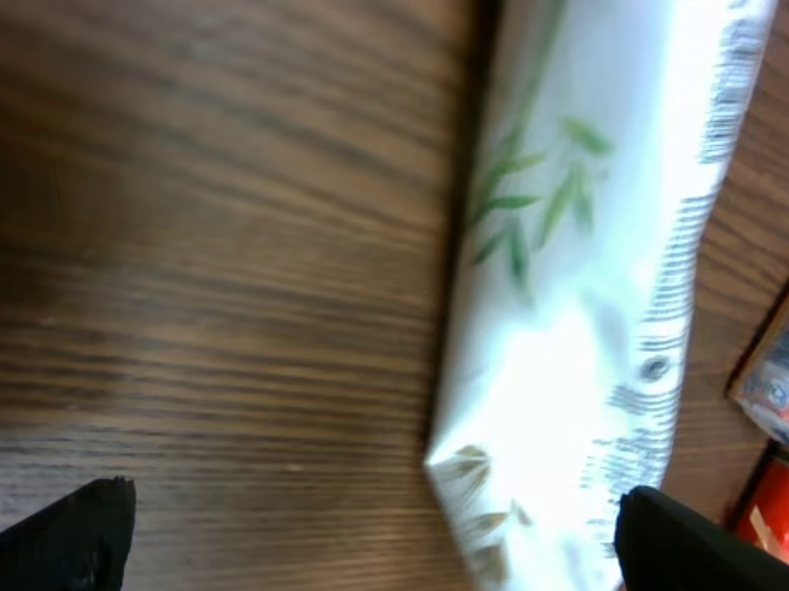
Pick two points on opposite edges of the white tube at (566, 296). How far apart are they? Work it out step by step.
True span: about 5.5 cm
Edge pixels: (456, 275), (691, 321)
Span in pixels = sqrt((691 - 456)^2 + (321 - 275)^2) = 239 px
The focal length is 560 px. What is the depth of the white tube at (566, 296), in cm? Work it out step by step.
Distance = focal length * true span / span in pixels = 560 * 5.5 / 239 = 12.9 cm
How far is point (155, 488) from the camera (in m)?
0.121
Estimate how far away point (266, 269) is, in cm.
12.0
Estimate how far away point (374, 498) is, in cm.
15.4
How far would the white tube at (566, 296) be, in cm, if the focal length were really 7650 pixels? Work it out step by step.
Distance = focal length * true span / span in pixels = 7650 * 5.5 / 239 = 176.0 cm
